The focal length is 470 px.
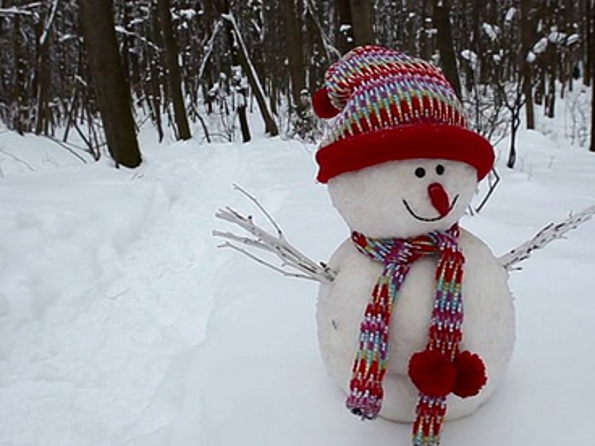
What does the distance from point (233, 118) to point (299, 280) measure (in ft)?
35.5

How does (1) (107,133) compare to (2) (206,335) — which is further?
(1) (107,133)

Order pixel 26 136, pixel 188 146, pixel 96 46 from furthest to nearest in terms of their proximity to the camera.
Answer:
pixel 26 136 > pixel 188 146 > pixel 96 46

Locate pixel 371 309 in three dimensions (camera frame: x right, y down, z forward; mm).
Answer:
(167, 194, 1040)

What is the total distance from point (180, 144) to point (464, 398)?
8.21m

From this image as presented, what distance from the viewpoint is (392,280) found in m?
1.06

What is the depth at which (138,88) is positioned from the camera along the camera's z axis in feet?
50.0

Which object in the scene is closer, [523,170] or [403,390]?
[403,390]

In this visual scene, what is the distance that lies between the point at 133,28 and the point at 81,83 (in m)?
3.88

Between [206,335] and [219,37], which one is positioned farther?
[219,37]

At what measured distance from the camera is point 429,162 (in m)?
1.04

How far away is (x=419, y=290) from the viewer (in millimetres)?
1058

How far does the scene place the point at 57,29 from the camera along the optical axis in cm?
1400

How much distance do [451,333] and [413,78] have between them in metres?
0.60

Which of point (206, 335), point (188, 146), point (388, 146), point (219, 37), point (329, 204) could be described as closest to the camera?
point (388, 146)

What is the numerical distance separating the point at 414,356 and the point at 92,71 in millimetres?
5567

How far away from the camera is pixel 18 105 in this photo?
12845 millimetres

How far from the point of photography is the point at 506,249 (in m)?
2.11

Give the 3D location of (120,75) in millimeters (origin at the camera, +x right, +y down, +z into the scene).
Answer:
(-2064, -1736, 5532)

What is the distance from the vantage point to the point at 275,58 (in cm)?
1345

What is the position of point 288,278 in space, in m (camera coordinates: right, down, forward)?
(-0.04, 0.26, 2.19)

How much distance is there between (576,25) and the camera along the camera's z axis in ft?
51.3

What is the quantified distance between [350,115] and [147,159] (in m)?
5.82
